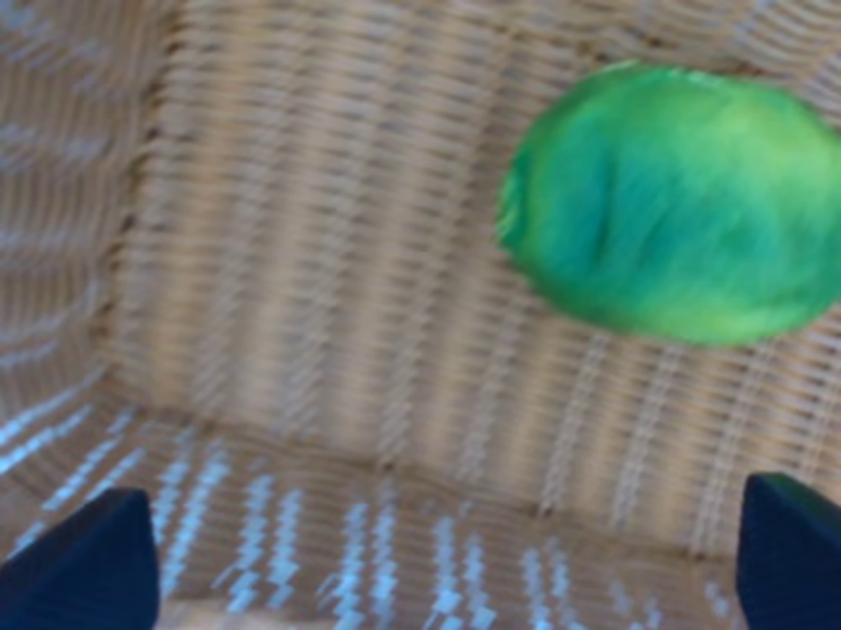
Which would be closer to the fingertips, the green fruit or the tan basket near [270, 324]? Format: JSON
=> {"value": "green fruit"}
